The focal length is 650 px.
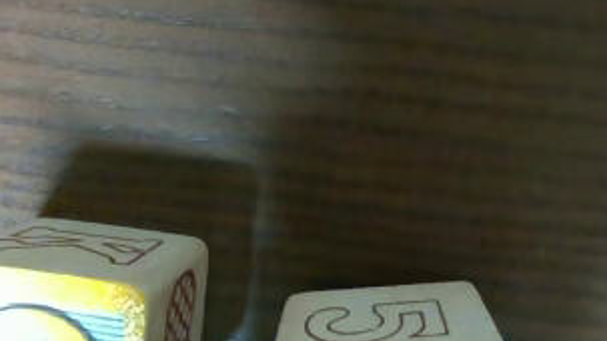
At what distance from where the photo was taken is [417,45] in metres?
0.10

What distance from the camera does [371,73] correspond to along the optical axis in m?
0.10

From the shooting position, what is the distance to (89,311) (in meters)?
0.08

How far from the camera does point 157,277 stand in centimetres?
8.7

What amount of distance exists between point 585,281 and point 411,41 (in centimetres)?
4.9

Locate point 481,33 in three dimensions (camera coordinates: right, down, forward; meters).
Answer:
(0.029, -0.022, 0.103)

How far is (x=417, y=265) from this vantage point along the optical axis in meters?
0.11

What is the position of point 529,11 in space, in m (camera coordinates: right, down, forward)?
(0.036, -0.025, 0.102)

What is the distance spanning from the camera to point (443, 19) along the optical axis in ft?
0.34

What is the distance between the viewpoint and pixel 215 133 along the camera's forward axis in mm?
109

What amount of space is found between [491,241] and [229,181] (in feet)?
0.15

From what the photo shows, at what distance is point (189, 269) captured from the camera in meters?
0.10

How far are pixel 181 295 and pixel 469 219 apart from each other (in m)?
0.05

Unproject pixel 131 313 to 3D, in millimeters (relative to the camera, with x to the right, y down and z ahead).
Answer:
(-21, 18, 82)

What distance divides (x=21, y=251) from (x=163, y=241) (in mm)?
21

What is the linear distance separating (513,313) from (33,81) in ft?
0.29

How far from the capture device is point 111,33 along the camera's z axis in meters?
0.11

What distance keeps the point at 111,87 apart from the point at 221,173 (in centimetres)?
2.2
